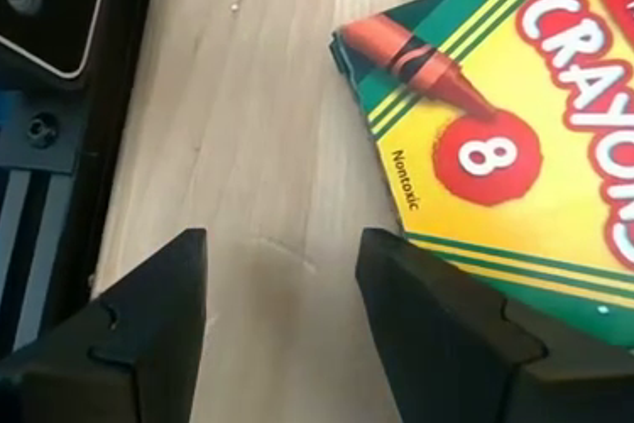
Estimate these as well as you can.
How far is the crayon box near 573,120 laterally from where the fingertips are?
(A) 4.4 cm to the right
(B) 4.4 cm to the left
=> A
